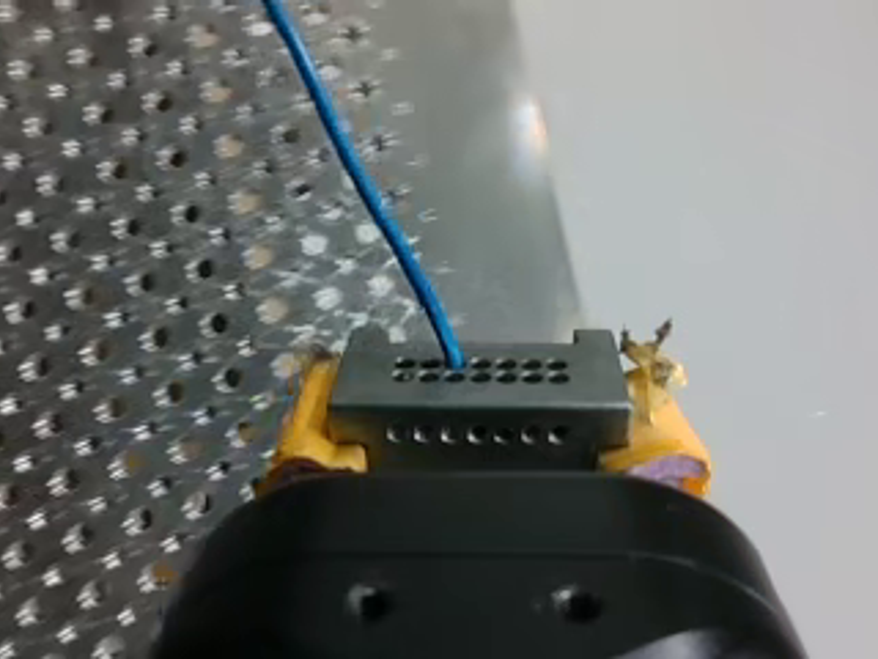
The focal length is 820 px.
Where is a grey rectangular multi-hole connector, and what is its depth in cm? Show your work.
Location: (525, 410)
Edge pixels: (333, 398), (626, 398)
Span in the image = 626 - 333 = 293 px
Physical span ≈ 4.3 cm
Distance from the camera = focal length × physical span / span in the image = 820 × 4.3 / 293 = 12.0 cm
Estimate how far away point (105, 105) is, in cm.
30.3
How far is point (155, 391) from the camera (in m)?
0.30
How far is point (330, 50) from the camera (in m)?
0.32
